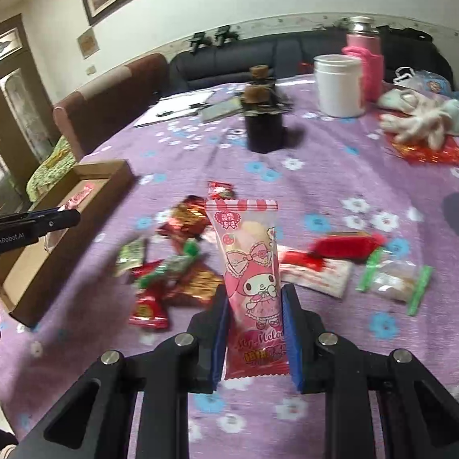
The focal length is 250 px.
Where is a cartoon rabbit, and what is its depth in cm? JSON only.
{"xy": [249, 274], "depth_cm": 11.2}
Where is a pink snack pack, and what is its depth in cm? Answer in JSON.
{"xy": [242, 223], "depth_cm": 12.0}
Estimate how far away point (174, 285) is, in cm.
20.2
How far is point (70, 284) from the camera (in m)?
0.239
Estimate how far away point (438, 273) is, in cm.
17.1
